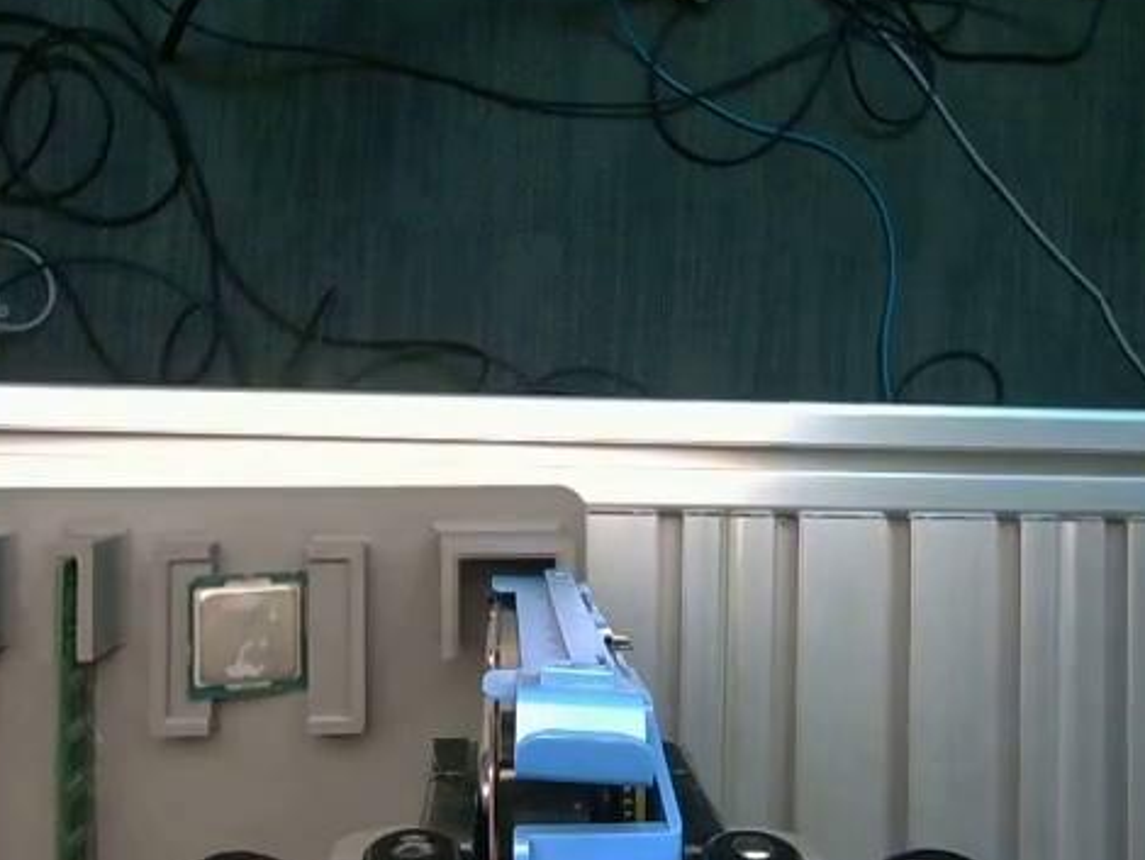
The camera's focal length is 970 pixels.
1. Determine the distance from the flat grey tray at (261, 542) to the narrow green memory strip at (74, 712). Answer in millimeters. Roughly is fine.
Roughly 73 mm in a straight line.
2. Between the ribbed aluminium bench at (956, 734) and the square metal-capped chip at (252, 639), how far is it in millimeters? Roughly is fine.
Straight line: 239 mm.
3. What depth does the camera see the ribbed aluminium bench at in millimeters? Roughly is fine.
Roughly 329 mm from the viewpoint.
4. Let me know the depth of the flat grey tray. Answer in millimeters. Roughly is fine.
Close to 307 mm.
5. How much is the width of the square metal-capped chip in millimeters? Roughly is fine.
35 mm or so.
